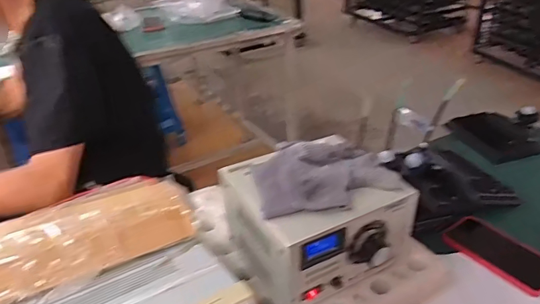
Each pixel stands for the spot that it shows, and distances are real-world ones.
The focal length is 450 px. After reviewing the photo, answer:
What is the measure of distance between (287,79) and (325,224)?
1.455 m

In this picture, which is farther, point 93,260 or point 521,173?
point 521,173

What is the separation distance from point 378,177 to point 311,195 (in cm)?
10.2

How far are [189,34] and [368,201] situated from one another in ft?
4.568

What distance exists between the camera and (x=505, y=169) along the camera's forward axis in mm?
908

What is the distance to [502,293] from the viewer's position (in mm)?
596

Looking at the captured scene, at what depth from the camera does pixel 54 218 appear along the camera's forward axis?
1.583 ft

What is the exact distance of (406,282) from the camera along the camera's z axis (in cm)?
57.9

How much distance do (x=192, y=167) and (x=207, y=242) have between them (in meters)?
1.504

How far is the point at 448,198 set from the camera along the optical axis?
2.377ft

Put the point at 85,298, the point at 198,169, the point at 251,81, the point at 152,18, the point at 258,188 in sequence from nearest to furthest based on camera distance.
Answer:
the point at 85,298 → the point at 258,188 → the point at 152,18 → the point at 198,169 → the point at 251,81

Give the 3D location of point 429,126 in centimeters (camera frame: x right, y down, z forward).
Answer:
(29.5, -4.6, 79.3)

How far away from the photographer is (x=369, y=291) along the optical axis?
0.559 metres

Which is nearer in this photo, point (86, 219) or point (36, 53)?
point (86, 219)

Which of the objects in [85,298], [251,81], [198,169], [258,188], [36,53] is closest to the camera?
[85,298]

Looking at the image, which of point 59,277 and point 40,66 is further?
point 40,66

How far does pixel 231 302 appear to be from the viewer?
0.411 metres

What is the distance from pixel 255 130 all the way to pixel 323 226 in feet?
6.028

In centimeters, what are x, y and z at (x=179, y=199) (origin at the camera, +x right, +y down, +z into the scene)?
(-9.8, 5.4, 51.2)

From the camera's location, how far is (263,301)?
21.83 inches

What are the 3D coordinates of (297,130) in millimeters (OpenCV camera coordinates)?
(127, -90, 1970)

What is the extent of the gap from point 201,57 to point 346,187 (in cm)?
237.3

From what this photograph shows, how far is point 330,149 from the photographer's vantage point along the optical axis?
56.7cm
